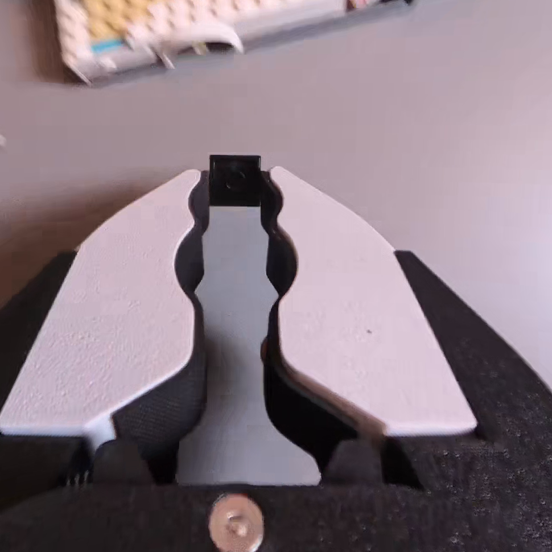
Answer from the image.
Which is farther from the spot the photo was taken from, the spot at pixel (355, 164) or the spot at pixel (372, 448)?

Farther: the spot at pixel (355, 164)

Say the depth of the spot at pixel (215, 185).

About 0.138 metres.

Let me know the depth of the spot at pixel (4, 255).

Roughly 0.178 metres from the viewpoint.

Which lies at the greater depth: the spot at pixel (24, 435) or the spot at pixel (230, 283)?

I think the spot at pixel (230, 283).

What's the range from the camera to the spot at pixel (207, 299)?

The depth is 0.174 metres.

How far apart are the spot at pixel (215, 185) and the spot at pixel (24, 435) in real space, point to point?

Best guess: 0.091 metres.

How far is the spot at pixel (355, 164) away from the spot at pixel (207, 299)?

Estimated: 0.075 metres.

